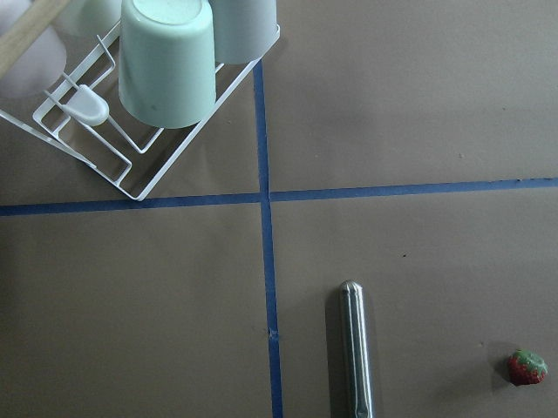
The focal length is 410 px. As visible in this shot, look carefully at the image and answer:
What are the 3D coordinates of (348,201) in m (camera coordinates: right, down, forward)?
(0.070, -0.010, 0.410)

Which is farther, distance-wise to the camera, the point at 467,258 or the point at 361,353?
the point at 467,258

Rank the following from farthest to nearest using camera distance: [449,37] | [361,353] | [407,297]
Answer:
[449,37] > [407,297] > [361,353]

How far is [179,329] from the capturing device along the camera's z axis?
0.388m

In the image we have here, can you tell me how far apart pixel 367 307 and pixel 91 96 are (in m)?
0.302

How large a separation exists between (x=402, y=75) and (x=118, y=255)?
0.342 m

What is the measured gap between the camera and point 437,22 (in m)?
0.435

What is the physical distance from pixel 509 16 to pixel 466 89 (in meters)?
0.099

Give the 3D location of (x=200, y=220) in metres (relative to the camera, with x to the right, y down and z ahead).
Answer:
(-0.077, 0.009, 0.399)

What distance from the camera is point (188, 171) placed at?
40.4 centimetres

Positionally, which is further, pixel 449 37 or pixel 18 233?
pixel 449 37

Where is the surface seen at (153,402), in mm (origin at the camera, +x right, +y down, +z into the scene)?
(-118, 180, 379)

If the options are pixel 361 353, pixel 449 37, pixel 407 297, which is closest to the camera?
pixel 361 353

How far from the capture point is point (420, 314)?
1.319ft

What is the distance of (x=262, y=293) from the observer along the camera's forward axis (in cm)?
39.5

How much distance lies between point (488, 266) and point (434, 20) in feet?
0.873

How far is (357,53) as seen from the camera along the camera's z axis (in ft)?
1.399

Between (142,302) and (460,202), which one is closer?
(142,302)

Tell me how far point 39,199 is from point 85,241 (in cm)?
6.1

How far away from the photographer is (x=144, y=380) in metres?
0.381

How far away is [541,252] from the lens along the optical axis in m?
0.415

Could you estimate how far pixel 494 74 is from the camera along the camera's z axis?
433 mm

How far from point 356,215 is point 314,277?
75mm
